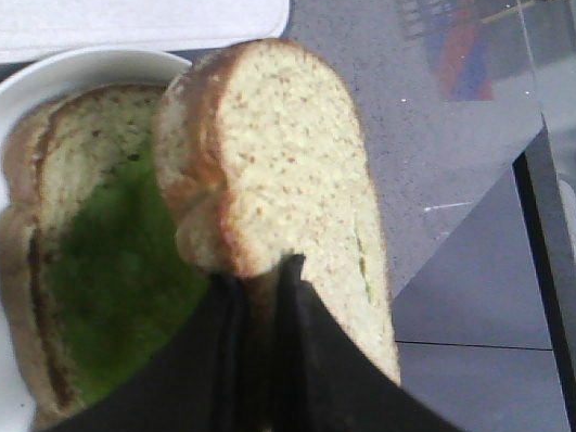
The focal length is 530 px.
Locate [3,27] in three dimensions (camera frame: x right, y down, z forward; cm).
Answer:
(-9.1, -6.0, 16.6)

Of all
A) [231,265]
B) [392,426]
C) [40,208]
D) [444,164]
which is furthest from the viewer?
[444,164]

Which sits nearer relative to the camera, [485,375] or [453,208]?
[453,208]

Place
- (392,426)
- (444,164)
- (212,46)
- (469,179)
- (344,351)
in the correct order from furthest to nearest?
1. (469,179)
2. (444,164)
3. (212,46)
4. (344,351)
5. (392,426)

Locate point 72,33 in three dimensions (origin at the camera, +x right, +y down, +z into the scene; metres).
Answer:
(-0.077, -0.065, 0.186)

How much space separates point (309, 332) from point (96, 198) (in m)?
0.101

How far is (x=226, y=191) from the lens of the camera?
0.381 ft

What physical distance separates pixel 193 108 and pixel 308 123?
0.128ft

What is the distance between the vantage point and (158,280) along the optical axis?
18.0 centimetres

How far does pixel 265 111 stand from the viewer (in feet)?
0.432

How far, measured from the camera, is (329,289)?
142 mm

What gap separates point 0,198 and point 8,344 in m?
0.044

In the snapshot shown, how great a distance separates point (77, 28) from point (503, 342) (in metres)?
1.153

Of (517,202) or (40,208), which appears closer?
(40,208)

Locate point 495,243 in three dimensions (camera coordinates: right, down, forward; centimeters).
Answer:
(41.1, 5.4, 108.4)

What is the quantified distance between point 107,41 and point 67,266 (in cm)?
9.0

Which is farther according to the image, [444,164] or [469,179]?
[469,179]

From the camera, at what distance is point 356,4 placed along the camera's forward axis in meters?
0.386

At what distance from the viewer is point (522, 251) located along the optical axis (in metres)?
1.068

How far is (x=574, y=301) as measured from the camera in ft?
3.549

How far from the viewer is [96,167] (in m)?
0.170

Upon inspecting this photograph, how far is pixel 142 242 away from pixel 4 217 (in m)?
0.042

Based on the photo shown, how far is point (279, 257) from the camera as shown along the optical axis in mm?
125
